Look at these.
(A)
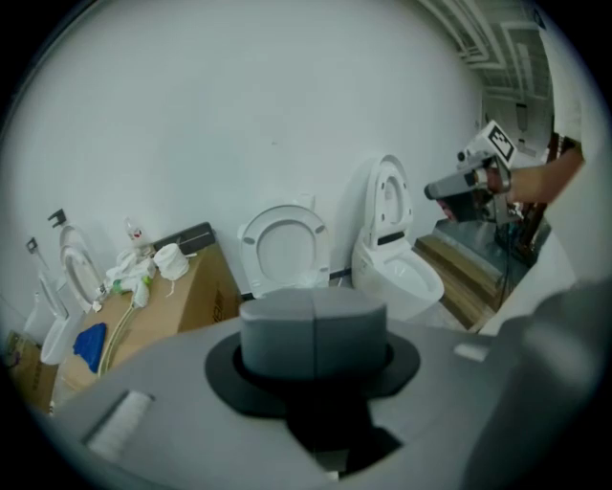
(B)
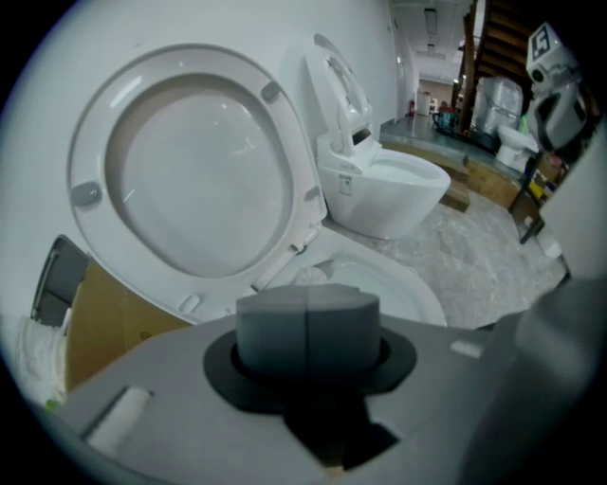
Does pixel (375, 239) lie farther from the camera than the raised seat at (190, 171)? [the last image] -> Yes
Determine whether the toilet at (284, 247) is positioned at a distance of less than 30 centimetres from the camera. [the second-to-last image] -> No
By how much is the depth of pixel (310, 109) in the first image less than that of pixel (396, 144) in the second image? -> 69.3 centimetres
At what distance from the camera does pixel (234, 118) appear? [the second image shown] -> 15.0 centimetres
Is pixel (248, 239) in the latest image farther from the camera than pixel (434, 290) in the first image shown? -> No
